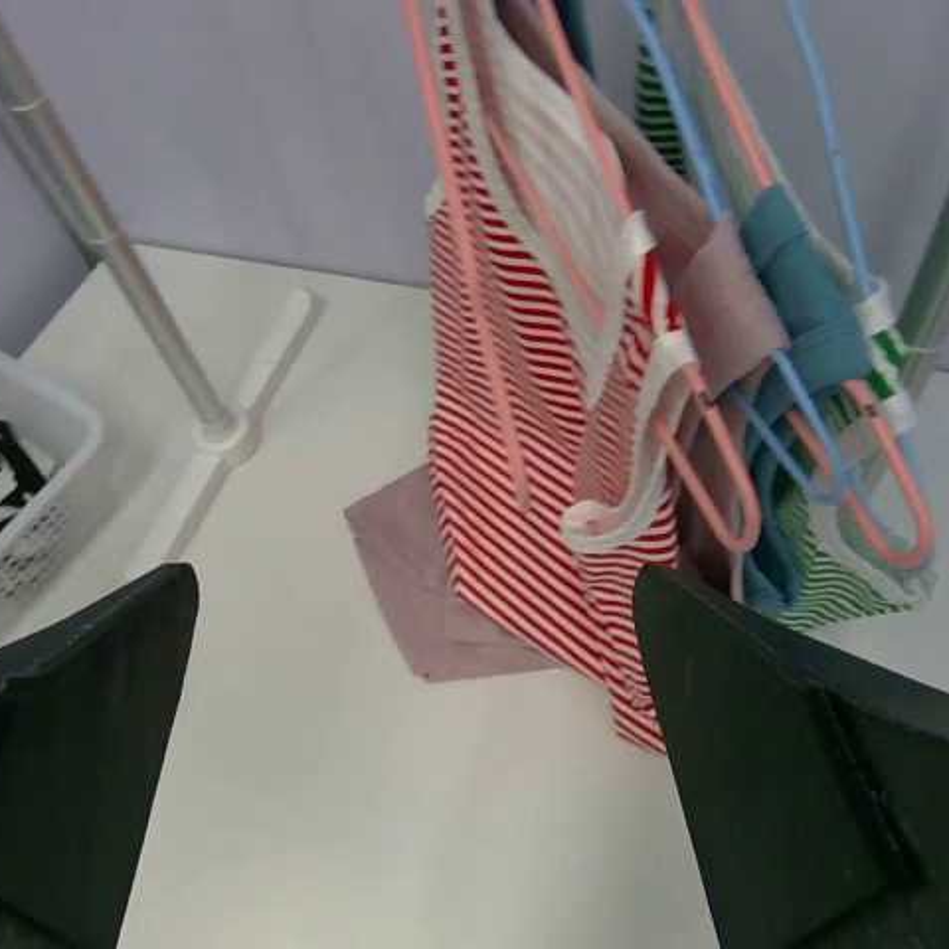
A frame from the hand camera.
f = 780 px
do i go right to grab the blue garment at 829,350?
Yes
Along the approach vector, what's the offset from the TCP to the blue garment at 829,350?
109 millimeters
